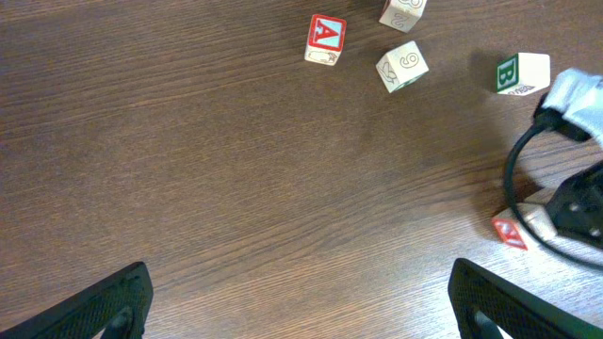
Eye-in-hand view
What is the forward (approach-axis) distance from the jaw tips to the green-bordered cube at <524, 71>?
Around 21.7 centimeters to go.

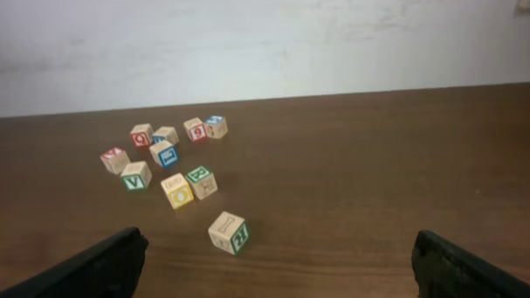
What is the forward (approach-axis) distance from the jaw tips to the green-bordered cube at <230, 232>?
Around 15.9 centimeters to go.

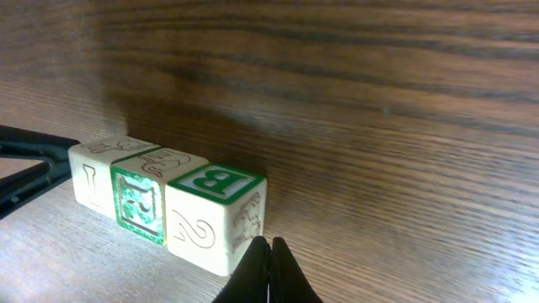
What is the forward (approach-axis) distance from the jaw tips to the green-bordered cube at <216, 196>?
Around 1.0 centimeters to go.

